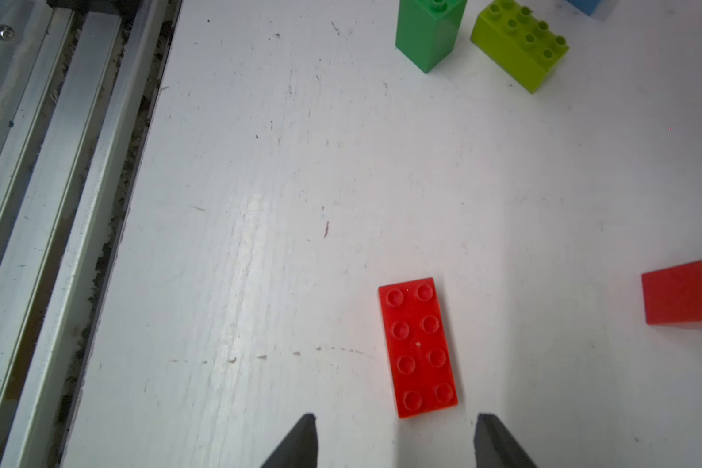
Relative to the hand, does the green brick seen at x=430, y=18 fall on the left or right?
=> Right
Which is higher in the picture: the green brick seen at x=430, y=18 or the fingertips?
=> The green brick seen at x=430, y=18
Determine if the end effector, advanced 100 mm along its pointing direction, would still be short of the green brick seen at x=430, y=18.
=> Yes
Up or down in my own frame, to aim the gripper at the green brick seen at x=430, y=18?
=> Up
